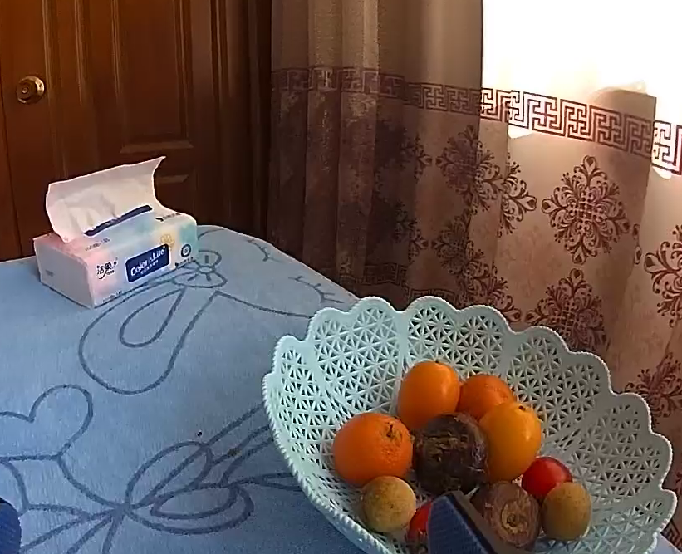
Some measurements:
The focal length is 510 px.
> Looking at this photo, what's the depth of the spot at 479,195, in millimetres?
Around 780mm.
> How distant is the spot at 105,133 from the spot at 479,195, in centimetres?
Around 89cm.
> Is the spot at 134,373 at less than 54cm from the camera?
Yep.
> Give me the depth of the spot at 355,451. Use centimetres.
Around 22cm.
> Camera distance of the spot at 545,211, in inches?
Around 25in.
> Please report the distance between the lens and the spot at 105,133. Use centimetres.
Around 113cm.
